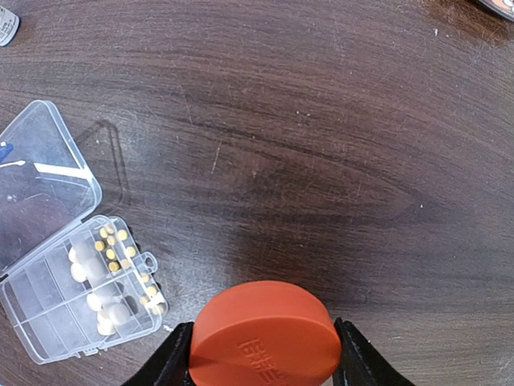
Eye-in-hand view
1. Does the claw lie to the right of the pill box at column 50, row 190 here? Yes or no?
Yes
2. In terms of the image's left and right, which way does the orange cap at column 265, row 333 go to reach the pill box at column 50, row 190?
left
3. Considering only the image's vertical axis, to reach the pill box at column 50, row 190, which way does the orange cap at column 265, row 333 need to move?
up
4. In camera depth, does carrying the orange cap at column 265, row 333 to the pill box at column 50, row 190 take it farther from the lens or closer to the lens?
farther
